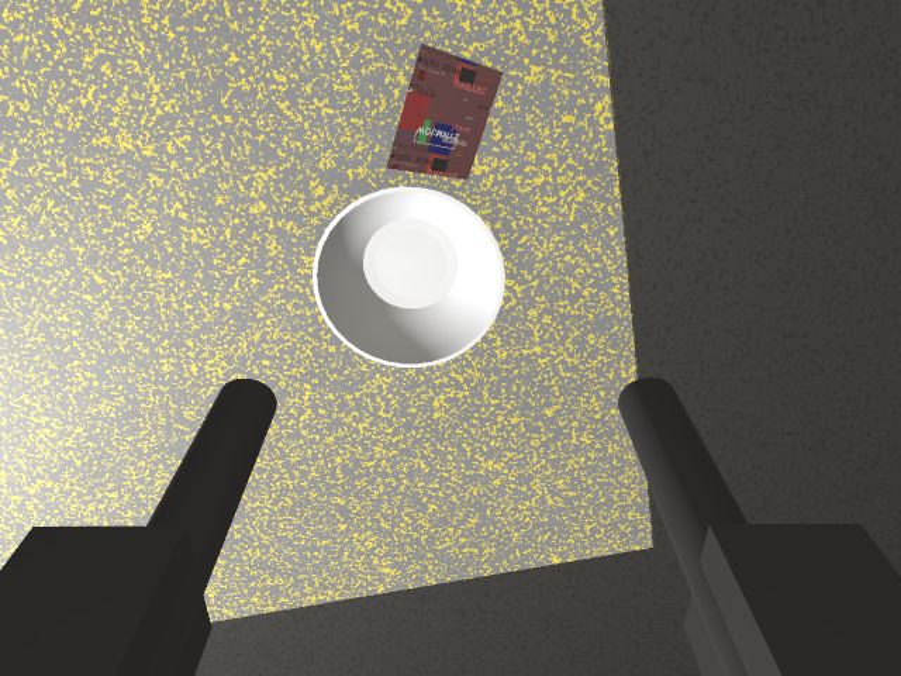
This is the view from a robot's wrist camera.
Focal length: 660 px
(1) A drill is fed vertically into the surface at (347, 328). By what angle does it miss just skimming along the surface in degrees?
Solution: 25°
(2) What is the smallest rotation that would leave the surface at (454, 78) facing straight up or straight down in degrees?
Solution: 40°
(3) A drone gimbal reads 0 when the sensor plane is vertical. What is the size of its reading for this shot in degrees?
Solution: 65°
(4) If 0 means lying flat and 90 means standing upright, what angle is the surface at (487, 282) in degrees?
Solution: 59°
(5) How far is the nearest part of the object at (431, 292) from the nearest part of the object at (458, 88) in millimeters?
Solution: 10 mm
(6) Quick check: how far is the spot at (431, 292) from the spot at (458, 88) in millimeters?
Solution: 141 mm
